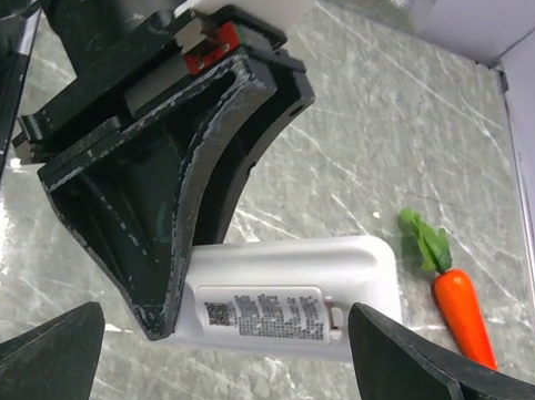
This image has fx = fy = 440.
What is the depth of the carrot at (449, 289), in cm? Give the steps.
Physical size ≈ 4.8 cm
Opposite edges: (434, 297), (469, 279)
Size in pixels = √((469 - 434)² + (297 - 279)²) = 39 px
Distance from the camera = focal length · physical size / size in pixels = 440 · 4.8 / 39 = 54.2 cm
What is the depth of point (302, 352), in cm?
17.0
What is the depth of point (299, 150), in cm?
55.0
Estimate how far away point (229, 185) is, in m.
0.188
